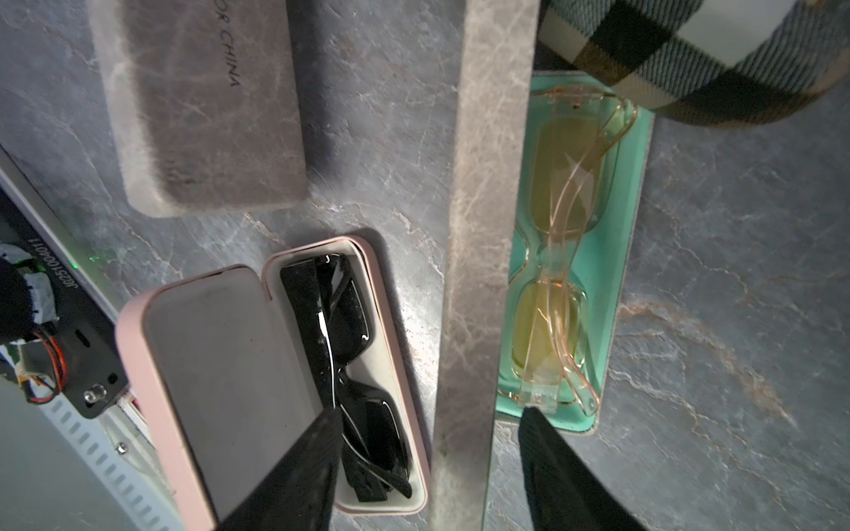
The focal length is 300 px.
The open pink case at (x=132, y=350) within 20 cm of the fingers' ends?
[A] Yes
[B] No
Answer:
A
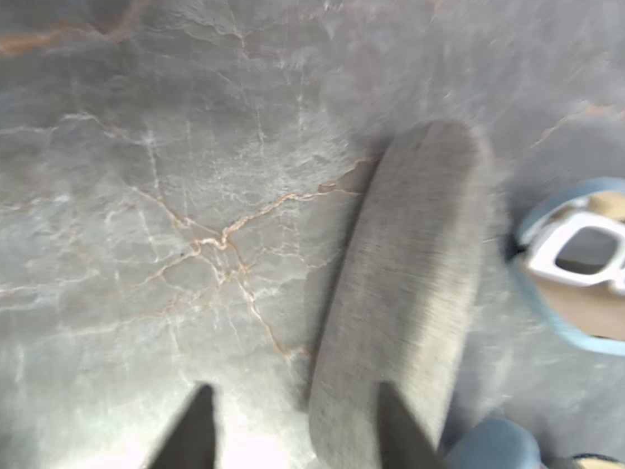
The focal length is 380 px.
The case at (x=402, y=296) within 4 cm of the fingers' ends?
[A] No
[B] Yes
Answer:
A
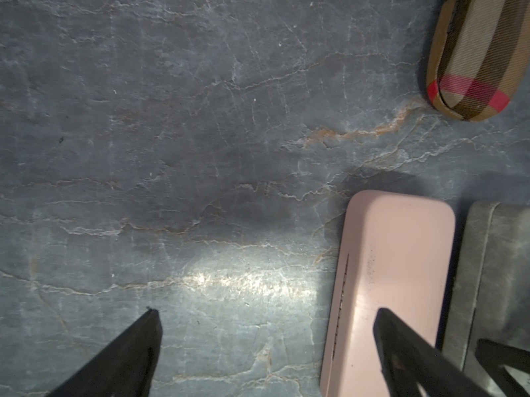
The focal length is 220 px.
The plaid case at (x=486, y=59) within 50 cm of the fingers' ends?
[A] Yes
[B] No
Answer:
A
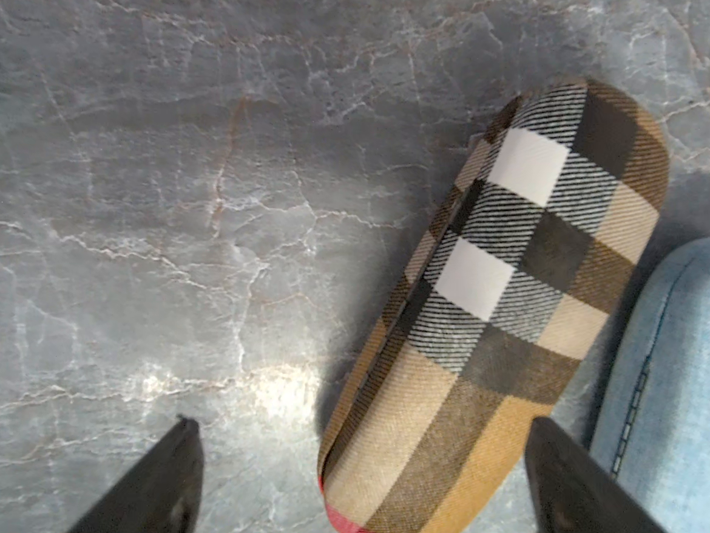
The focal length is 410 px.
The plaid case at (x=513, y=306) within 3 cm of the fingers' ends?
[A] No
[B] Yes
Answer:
A
